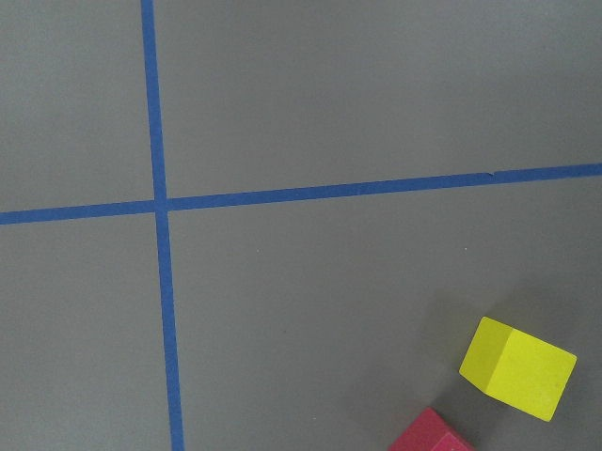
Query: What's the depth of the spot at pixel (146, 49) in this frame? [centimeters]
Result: 35.9 cm
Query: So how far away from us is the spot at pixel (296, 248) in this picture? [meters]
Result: 0.354 m
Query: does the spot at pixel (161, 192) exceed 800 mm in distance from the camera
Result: no
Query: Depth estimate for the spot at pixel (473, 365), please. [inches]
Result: 13.0 in
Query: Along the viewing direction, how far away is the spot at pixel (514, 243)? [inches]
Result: 13.9 in
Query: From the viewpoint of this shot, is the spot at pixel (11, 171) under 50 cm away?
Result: yes
